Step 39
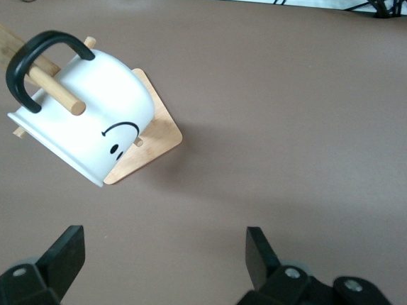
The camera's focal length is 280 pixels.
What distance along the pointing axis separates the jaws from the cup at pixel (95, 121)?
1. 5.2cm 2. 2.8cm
1
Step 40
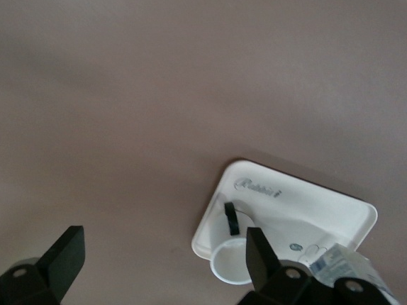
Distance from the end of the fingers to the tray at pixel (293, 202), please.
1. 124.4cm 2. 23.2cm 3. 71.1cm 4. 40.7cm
4
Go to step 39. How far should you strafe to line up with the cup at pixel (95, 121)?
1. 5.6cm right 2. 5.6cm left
2
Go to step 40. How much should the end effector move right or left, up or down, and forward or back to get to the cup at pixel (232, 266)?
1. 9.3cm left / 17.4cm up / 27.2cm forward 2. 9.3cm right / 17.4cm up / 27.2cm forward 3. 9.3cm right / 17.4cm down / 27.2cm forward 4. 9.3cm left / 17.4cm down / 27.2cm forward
3
